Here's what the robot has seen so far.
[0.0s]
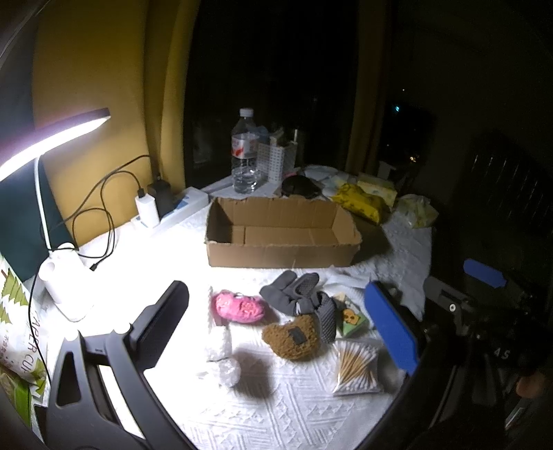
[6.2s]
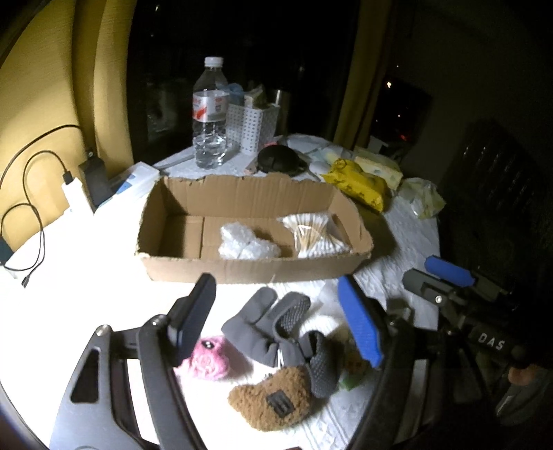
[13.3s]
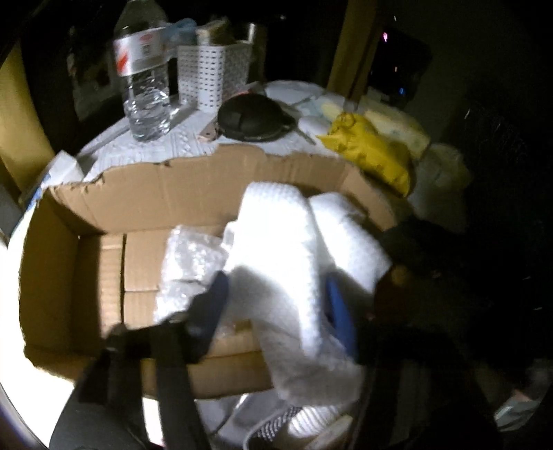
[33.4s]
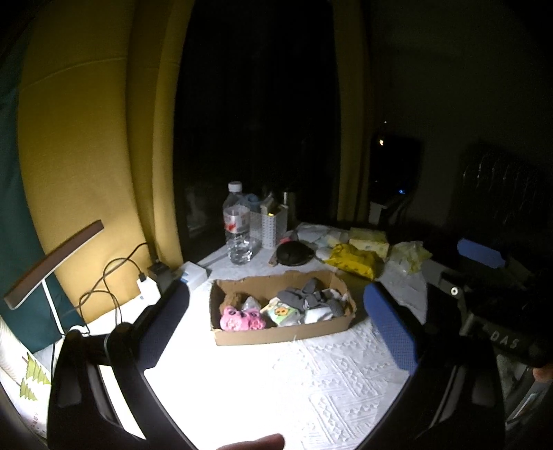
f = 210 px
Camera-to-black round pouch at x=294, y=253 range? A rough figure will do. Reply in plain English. It's roughly 57 cm from the lens.
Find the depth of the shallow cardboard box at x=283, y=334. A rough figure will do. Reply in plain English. 33 cm from the camera.
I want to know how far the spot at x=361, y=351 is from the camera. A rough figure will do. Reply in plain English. 32 cm.
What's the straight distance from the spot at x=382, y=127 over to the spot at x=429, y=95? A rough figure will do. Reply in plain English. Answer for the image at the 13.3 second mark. About 178 cm.
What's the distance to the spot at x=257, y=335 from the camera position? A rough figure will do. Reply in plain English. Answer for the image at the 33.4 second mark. That's 32 cm.
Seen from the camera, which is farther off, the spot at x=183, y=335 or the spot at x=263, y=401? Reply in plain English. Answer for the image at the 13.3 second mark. I'd go with the spot at x=263, y=401.
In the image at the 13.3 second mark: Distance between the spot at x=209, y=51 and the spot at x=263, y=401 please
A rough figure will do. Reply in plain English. They're about 38 cm apart.
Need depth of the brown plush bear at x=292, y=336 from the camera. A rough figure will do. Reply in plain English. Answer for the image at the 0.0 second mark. The brown plush bear at x=292, y=336 sits about 24 cm away.
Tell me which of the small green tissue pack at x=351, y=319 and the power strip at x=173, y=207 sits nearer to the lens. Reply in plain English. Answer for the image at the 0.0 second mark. It looks like the small green tissue pack is nearer.
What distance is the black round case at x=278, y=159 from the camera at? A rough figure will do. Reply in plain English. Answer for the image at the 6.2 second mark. The depth is 40 cm.
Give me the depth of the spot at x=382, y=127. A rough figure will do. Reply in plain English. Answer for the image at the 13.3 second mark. 27 cm.
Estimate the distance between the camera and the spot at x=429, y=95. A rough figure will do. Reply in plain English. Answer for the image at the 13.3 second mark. Around 122 cm.
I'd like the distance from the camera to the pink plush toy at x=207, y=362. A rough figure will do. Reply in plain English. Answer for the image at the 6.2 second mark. About 14 cm from the camera.
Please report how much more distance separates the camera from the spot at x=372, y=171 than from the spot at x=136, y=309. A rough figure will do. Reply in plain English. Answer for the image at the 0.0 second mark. The spot at x=372, y=171 sits 82 cm further back.
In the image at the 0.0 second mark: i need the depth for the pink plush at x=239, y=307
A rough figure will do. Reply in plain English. I'd estimate 26 cm.
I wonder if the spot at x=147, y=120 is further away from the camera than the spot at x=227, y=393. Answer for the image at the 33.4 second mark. yes
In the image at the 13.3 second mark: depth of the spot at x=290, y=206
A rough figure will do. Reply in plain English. That's 13 cm.
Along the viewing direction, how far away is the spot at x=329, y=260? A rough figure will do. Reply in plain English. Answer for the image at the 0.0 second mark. Its depth is about 36 cm.
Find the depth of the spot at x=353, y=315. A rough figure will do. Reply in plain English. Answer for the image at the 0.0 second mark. Depth: 27 cm.
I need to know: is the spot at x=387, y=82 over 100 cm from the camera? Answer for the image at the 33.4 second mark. yes
